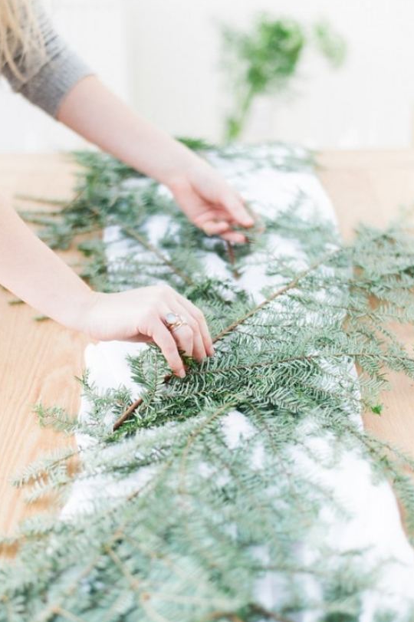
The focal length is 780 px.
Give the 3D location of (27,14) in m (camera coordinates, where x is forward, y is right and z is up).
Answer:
(1.06, -0.25, 0.40)

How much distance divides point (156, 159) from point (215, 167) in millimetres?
118

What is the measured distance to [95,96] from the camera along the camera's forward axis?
1081mm

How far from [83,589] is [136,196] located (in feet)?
2.05

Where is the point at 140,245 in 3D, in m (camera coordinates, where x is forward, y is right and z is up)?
(0.98, -0.08, 0.08)

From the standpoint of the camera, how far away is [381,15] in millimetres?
2354

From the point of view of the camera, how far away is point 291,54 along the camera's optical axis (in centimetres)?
222

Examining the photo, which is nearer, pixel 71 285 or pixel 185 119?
pixel 71 285

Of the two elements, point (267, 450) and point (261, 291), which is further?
point (261, 291)

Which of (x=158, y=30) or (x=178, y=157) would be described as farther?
(x=158, y=30)

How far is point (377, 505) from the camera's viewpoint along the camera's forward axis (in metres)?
0.60

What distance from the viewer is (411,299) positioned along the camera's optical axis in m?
0.89

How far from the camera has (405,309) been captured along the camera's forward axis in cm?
87

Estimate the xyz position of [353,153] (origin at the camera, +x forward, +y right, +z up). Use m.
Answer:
(1.27, 0.24, 0.26)

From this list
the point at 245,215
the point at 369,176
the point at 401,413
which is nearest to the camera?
the point at 401,413

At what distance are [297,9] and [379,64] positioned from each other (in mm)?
307

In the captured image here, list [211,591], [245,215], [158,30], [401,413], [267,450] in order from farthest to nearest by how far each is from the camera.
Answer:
[158,30] > [245,215] > [401,413] > [267,450] > [211,591]

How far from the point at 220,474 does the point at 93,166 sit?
66 centimetres

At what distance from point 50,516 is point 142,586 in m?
0.13

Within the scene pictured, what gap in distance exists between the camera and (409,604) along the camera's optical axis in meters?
0.52

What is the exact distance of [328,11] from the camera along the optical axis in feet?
7.77

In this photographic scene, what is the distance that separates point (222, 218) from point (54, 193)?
286 mm

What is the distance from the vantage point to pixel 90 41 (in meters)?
2.26
